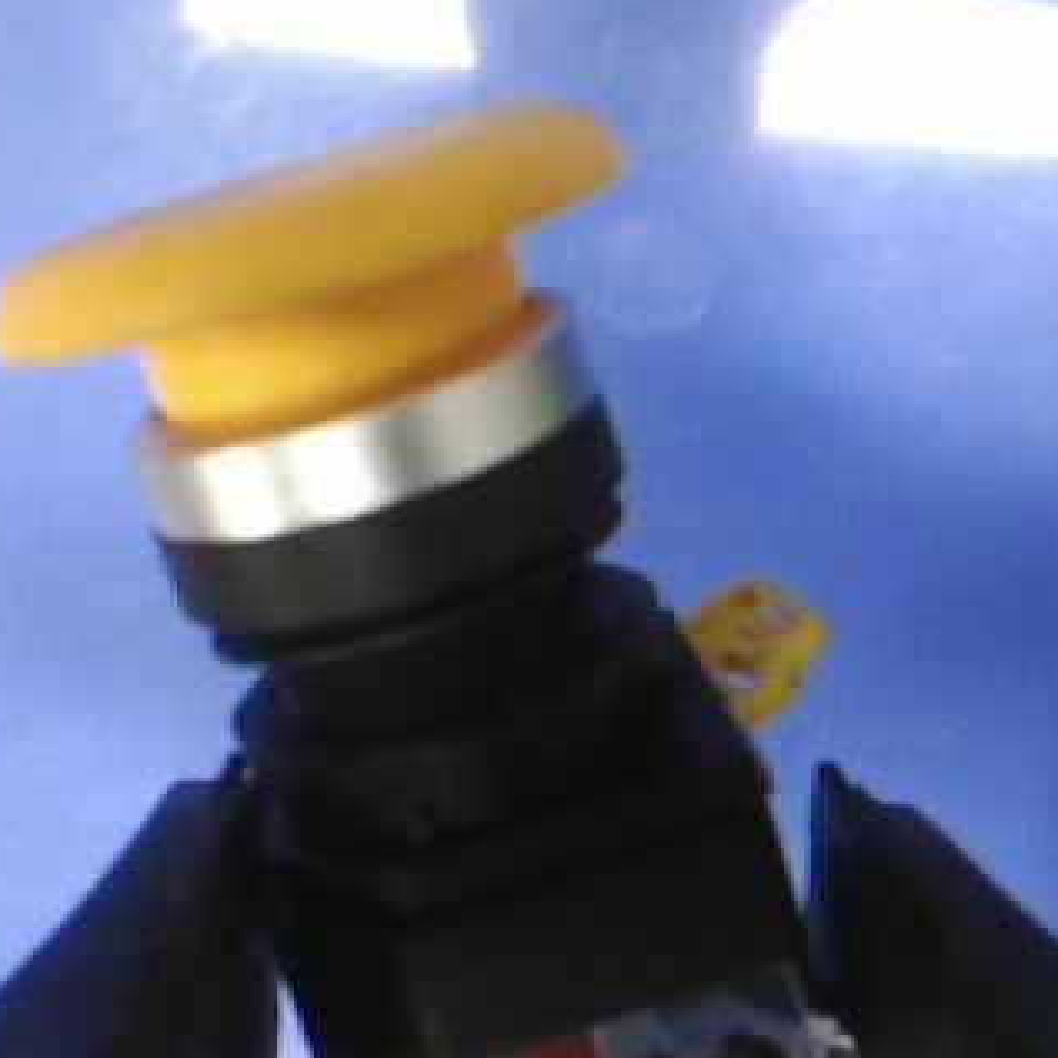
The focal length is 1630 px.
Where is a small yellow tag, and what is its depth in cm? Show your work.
Location: (759, 645)
Edges: (730, 586), (794, 692)
Apparent span = sqrt((794 - 730)^2 + (692 - 586)^2) = 124 px
Real span: about 1.1 cm
Distance from the camera = focal length * real span / apparent span = 1630 * 1.1 / 124 = 14.5 cm
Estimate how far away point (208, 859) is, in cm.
10.5
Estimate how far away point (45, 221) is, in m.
0.172
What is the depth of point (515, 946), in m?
0.103
